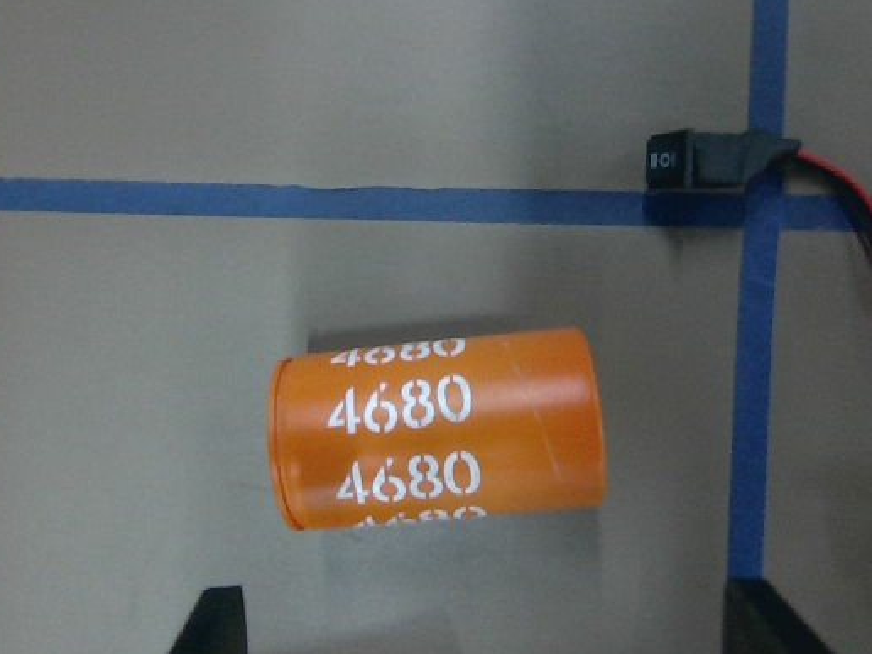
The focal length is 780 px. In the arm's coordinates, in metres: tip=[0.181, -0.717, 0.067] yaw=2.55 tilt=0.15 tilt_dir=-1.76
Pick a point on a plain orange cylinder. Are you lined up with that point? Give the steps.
Plain orange cylinder: at (455, 428)
Going straight down, the gripper lands at: (476, 521)
Error right in the image ≈ -0.005 m
Error up in the image ≈ 0.033 m
Image right, in the arm's axes = (cos(yaw), sin(yaw)) = (cos(2.55), sin(2.55)) = (-0.830, 0.558)
Image up, in the arm's axes = (-sin(yaw), cos(yaw)) = (-0.558, -0.830)
Move = error right × image right + error up × image up = -0.005 × (-0.830, 0.558) + 0.033 × (-0.558, -0.830) = (-0.014, -0.030) m
Goal = tip + move = (0.181, -0.717) + (-0.014, -0.030) = (0.167, -0.747) m
Distance to move = √((-0.014)² + (-0.030)²) = 0.033 m
Lined up (within 0.02 m)? 0.033 ≥ 0.02, so no
